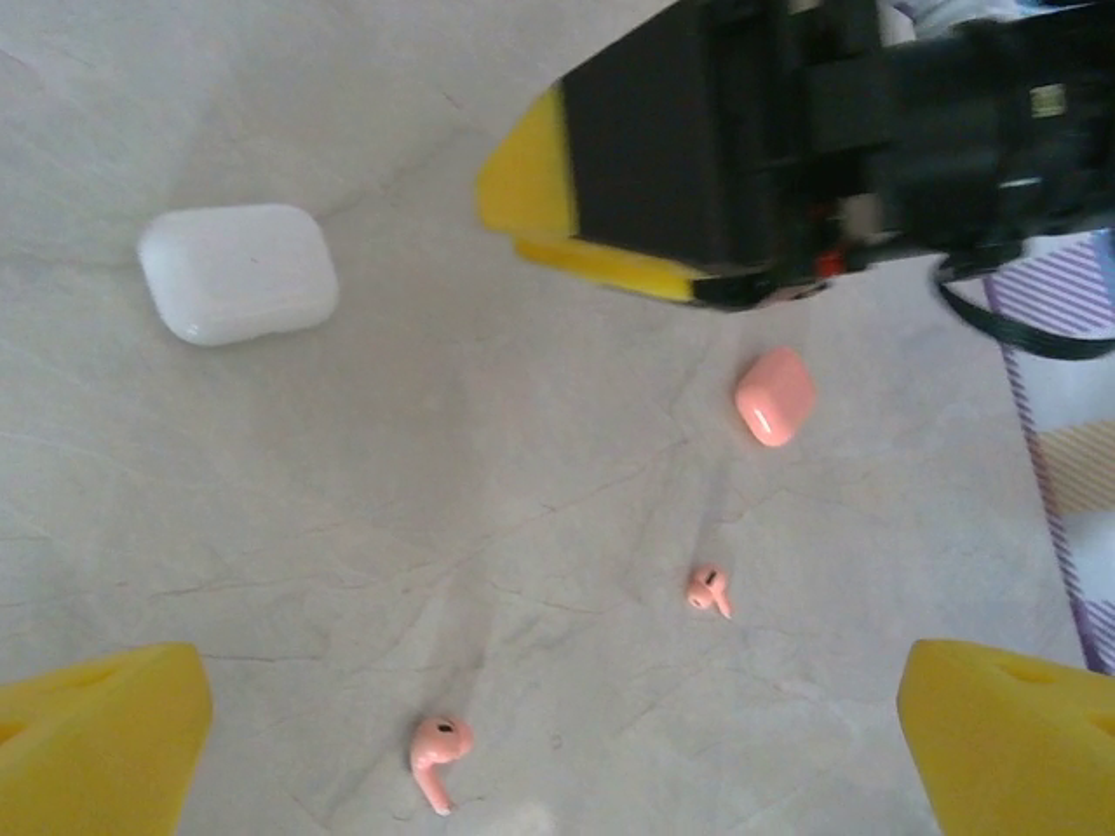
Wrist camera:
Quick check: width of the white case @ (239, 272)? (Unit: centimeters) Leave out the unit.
6
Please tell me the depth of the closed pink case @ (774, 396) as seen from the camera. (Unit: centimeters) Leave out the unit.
38
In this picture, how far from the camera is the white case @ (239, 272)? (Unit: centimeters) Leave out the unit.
22
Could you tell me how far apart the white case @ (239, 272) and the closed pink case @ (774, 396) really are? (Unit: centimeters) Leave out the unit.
28
